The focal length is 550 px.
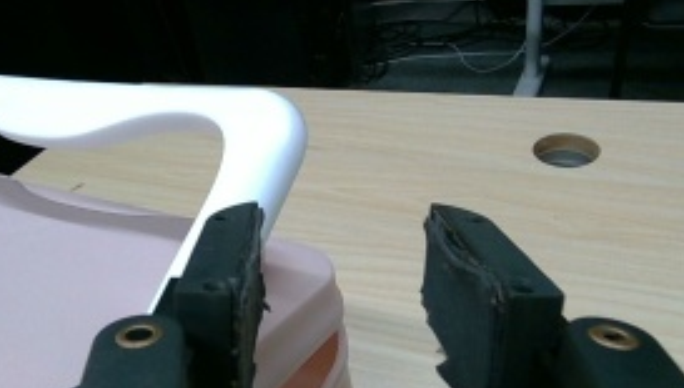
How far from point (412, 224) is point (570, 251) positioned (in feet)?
0.352

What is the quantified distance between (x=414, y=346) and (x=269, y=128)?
221mm

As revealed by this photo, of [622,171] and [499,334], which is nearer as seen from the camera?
[499,334]

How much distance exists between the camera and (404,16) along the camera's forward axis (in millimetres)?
2249

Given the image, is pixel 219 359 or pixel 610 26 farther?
pixel 610 26

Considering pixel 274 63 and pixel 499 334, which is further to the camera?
pixel 274 63

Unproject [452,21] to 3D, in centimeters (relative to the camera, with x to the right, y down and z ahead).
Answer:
(42.3, -67.1, 218.0)

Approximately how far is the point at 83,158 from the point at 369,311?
39.4 cm

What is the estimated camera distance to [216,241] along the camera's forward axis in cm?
8.6

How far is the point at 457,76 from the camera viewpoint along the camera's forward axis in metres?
1.850

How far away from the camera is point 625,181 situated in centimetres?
41.4

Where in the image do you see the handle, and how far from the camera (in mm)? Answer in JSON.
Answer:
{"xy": [146, 116], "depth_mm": 178}

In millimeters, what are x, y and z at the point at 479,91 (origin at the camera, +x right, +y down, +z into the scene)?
(426, -319, 1751)

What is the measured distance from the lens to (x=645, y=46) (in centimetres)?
180.2

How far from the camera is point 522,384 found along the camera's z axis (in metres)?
0.077

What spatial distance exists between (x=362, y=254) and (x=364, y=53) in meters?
1.679

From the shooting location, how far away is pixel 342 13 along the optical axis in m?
1.801

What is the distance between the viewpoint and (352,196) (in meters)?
0.451
